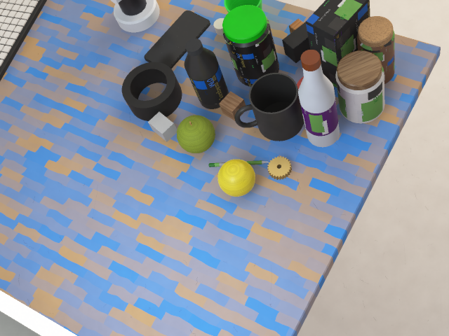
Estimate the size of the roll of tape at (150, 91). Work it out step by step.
Real size: about 10.8 cm
Endpoints: (127, 104), (176, 79)
Size in the image = sqrt((176 - 127)^2 + (104 - 79)^2) = 55 px
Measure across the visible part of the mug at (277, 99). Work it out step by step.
Real size: about 12.1 cm
Endpoints: (262, 134), (288, 76)
Size in the image = sqrt((288 - 262)^2 + (134 - 76)^2) = 64 px
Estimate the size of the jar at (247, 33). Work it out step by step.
Real size: about 14.0 cm
Endpoints: (238, 6), (261, 76)
Size in the image = sqrt((261 - 238)^2 + (76 - 6)^2) = 74 px
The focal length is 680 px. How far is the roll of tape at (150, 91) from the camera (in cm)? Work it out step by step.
Depth = focal length * real size / size in the image = 680 * 10.8 / 55 = 133.5 cm
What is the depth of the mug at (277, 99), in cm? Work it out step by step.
Depth = focal length * real size / size in the image = 680 * 12.1 / 64 = 128.6 cm
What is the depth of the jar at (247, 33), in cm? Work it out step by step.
Depth = focal length * real size / size in the image = 680 * 14.0 / 74 = 128.6 cm
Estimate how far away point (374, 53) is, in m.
1.19
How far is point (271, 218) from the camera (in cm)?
119.7
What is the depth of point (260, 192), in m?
1.23
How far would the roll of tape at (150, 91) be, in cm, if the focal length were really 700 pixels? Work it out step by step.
Depth = focal length * real size / size in the image = 700 * 10.8 / 55 = 137.5 cm
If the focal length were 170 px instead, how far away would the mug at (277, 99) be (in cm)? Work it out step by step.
Depth = focal length * real size / size in the image = 170 * 12.1 / 64 = 32.1 cm
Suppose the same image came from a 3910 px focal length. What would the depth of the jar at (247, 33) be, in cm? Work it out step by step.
Depth = focal length * real size / size in the image = 3910 * 14.0 / 74 = 739.7 cm
